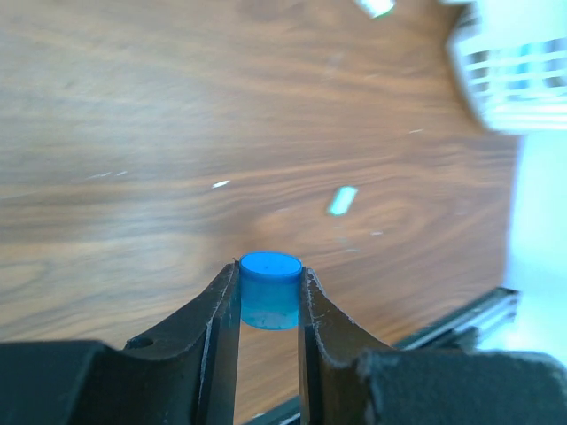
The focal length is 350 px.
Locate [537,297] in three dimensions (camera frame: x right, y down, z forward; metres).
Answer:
(0.521, 0.173, 0.717)

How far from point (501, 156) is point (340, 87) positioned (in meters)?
0.422

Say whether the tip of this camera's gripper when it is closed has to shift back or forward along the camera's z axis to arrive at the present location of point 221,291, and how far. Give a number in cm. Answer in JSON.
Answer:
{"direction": "back", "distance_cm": 4.2}

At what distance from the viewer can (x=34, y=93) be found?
0.193 meters

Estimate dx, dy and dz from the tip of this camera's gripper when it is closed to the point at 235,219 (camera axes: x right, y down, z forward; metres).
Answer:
(-0.037, -0.021, 0.139)

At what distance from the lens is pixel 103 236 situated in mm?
226

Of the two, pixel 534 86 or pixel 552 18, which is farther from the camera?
pixel 534 86

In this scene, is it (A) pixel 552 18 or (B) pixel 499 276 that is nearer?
(A) pixel 552 18

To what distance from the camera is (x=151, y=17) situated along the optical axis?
0.225 m

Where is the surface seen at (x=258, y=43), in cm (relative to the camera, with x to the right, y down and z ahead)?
(-2.5, -13.9, 27.7)

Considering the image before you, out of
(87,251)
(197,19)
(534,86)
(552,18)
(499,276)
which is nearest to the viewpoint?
(87,251)

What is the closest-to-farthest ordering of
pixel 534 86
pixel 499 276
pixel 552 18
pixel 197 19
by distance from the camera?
pixel 197 19
pixel 552 18
pixel 534 86
pixel 499 276

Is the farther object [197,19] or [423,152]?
[423,152]

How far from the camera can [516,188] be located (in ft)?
2.206

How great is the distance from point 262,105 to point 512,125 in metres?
0.405

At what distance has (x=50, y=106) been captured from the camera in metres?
0.199

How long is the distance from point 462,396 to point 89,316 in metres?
0.253

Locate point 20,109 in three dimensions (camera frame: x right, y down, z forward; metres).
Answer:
(-0.150, -0.059, 0.191)

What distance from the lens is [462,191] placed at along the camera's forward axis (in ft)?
1.744

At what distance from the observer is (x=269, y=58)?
11.25 inches

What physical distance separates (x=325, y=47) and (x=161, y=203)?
0.208 m

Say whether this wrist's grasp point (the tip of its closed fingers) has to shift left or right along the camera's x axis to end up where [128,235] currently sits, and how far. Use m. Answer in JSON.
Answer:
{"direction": "left", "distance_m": 0.102}

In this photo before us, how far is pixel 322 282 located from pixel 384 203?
0.407ft

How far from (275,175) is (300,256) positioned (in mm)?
86

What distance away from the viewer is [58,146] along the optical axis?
0.204 m

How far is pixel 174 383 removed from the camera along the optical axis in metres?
0.050

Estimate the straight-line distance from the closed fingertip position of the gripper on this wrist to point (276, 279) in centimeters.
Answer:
1.3
